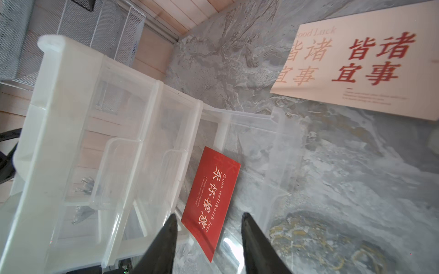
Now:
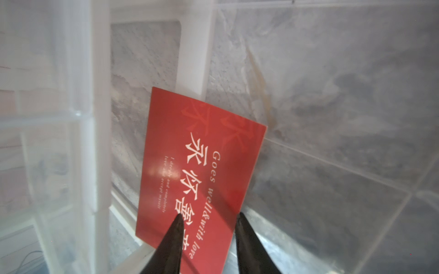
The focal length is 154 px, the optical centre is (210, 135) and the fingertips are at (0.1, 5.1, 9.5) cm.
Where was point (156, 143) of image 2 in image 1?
[201, 171]
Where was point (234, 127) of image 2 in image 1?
[231, 164]
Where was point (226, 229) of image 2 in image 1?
[223, 214]
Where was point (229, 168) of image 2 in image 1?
[228, 182]
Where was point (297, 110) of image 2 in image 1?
[251, 160]
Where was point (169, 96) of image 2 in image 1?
[210, 150]
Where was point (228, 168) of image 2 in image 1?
[228, 181]
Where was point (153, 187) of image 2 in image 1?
[195, 193]
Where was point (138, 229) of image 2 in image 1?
[183, 218]
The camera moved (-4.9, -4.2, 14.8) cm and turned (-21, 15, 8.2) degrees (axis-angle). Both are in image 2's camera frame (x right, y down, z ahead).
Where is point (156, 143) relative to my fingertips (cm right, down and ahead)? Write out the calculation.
In image 1: (201, 171)
Lens distortion: small, but non-square pixels can throw off triangulation
Depth ≈ 12.9 cm
Right of the camera = (x - centre x) · depth / focal length = (156 - 210) · 12.9 / 154 = -4.5 cm
Down from the camera = (y - centre y) · depth / focal length = (143 - 135) · 12.9 / 154 = 0.7 cm
Offset = (right, down, depth) - fingertips = (-4.5, 0.7, 12.9) - (0.1, 5.1, 9.5) = (-4.6, -4.4, 3.4) cm
If I closed now, would that point be between the fingertips? no
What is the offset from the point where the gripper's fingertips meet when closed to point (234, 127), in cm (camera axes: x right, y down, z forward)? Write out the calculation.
In image 1: (231, 164)
Lens distortion: small
Corrected for the turn = (231, 164) rotated by (21, -15, -8.2) degrees = (190, 106)
Disparity in x = 190 - 234 = -44 px
Pixels from centre = 190 - 210 = -20 px
Depth = (focal length · move right - pixels from centre · move ahead) / disparity = (154 · (-4.9) - (-20) · 14.8) / (-44) = (-754.6 - (-296)) / (-44) = -458.6 / (-44) = 10.4 cm
Right of the camera = (x - centre x) · depth / focal length = (234 - 210) · 10.4 / 154 = 1.6 cm
Down from the camera = (y - centre y) · depth / focal length = (127 - 135) · 10.4 / 154 = -0.5 cm
Offset = (right, down, depth) - fingertips = (1.6, -0.5, 10.4) - (0.1, 5.1, 9.5) = (1.5, -5.6, 0.9) cm
If I closed now, would that point be between the fingertips? no
